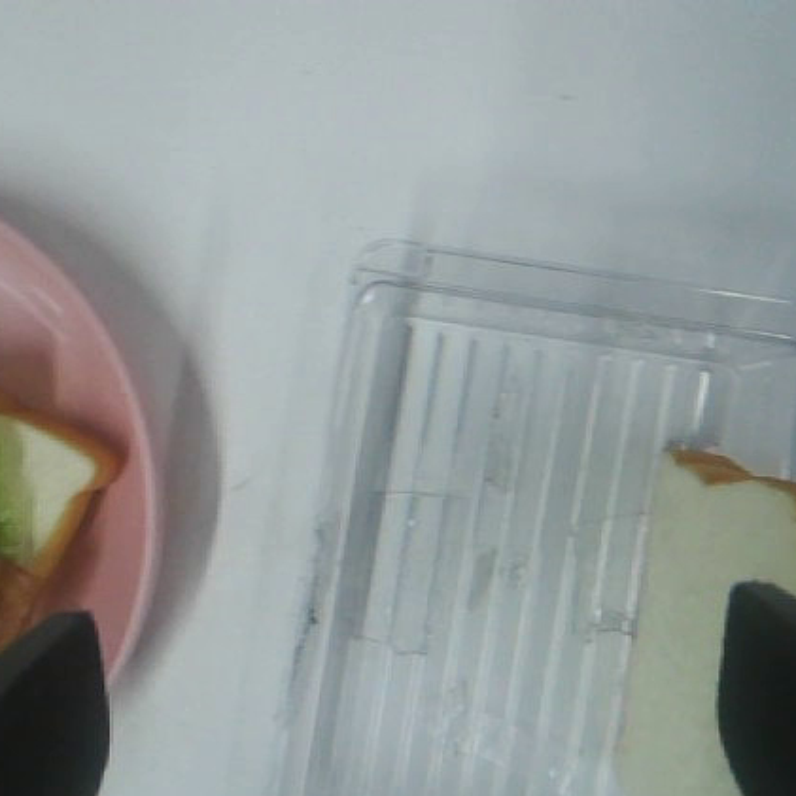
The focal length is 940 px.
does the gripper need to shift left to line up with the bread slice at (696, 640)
no

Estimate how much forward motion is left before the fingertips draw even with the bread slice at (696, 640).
4.7 inches along the approach axis.

